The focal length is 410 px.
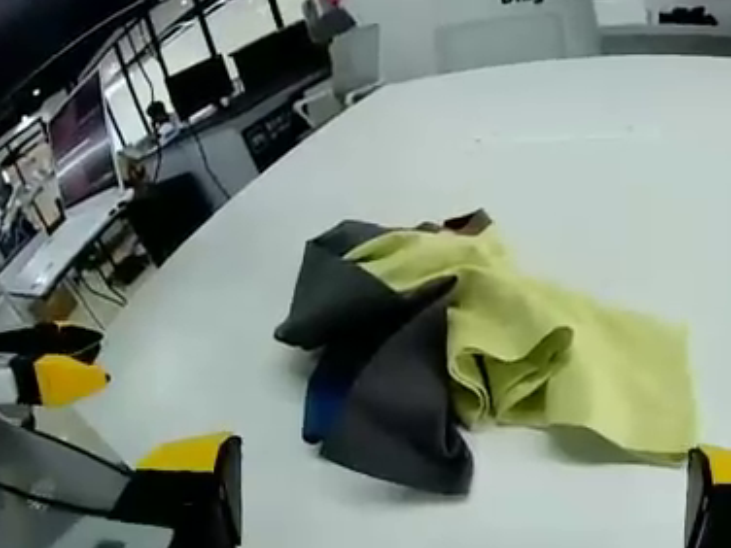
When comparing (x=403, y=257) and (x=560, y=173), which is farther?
(x=560, y=173)

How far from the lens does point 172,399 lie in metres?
0.37

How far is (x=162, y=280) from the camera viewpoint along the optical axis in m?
0.62

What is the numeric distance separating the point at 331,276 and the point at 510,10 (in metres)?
2.68

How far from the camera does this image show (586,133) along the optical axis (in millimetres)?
498

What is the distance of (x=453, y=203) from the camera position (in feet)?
1.52

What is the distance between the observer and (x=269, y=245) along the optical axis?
1.812 feet

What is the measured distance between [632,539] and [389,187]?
50.0 cm

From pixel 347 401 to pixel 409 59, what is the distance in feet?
9.13

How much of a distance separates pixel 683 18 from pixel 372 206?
208.0 centimetres

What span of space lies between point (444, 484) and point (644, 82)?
2.685 feet

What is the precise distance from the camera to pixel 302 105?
2.39 m

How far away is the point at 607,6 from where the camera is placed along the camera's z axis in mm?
1430

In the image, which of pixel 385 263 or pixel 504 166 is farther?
pixel 504 166

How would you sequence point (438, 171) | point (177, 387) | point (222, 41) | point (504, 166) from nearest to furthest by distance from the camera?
point (177, 387) < point (504, 166) < point (438, 171) < point (222, 41)

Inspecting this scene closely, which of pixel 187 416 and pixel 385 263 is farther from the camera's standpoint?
pixel 187 416

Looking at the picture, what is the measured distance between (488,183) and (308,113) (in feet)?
7.17

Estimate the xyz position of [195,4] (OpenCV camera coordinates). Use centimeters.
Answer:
(-211.2, -293.1, 363.0)

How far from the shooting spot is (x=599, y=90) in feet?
2.08

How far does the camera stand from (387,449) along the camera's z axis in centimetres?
21.6

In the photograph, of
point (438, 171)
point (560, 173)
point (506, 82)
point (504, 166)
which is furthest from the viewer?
point (506, 82)

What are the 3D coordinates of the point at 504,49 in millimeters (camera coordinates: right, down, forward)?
(406, -711, 1097)

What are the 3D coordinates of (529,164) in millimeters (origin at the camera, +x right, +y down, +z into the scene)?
(205, -141, 477)
